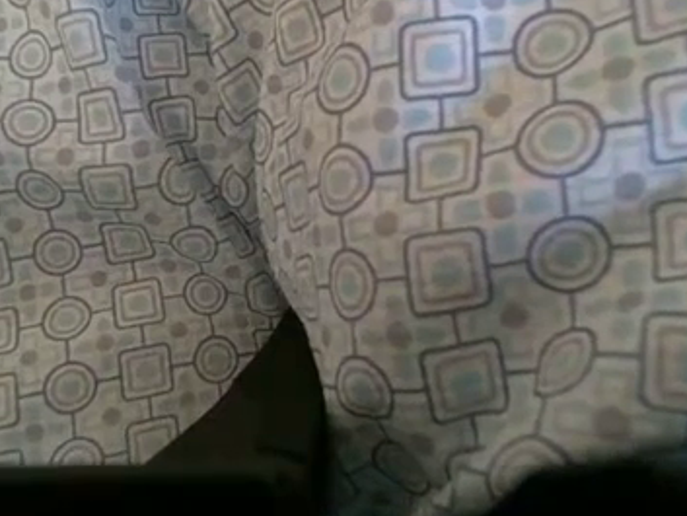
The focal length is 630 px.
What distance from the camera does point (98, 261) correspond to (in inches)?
5.09

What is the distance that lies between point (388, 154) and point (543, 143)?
0.017 metres

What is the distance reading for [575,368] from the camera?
0.063 m

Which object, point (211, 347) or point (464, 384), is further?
point (211, 347)

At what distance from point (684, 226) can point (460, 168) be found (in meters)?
0.022

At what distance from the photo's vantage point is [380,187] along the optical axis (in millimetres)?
72

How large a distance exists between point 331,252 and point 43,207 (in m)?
0.083

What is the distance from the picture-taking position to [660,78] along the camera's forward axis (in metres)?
0.063

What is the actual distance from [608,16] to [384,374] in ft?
0.148

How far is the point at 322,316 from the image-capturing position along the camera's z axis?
7.7 centimetres

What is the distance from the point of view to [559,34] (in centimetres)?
6.8

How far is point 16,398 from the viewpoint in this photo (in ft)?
0.408

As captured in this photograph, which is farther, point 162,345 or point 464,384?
point 162,345

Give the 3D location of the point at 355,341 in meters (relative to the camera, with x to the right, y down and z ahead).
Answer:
(0.001, 0.009, 0.073)

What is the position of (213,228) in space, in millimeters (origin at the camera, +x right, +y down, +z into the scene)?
(-27, -6, 127)

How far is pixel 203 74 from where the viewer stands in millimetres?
123

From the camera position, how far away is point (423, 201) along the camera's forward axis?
0.070 meters

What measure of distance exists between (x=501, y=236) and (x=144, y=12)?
95mm

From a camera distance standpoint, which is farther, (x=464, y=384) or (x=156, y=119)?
(x=156, y=119)

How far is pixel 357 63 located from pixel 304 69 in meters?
0.010

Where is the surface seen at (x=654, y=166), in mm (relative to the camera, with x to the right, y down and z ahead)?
(30, -9, 63)
